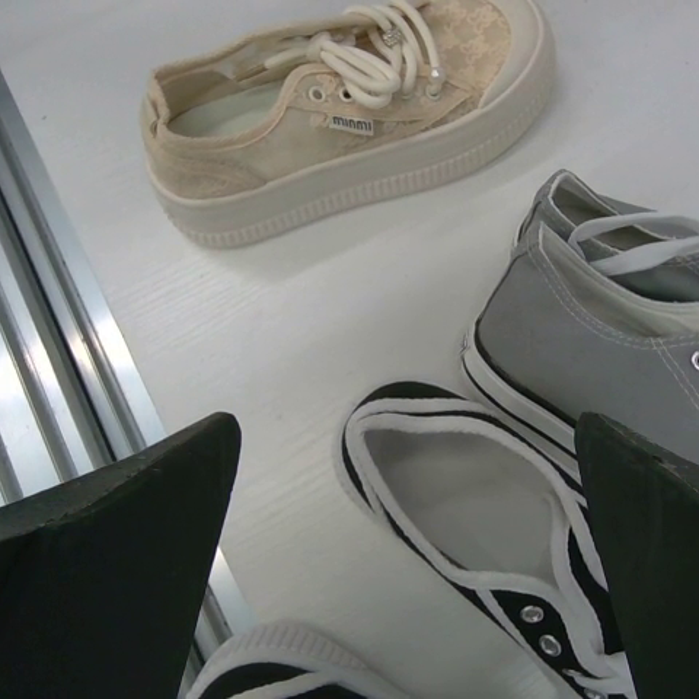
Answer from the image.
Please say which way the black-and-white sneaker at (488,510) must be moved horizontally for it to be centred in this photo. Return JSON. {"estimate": "left"}
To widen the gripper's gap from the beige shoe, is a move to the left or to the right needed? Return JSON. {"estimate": "right"}
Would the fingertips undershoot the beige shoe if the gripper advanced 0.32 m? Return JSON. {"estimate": false}
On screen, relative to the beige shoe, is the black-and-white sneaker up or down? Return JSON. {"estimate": "down"}
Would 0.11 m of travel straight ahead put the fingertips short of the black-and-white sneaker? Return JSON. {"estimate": false}
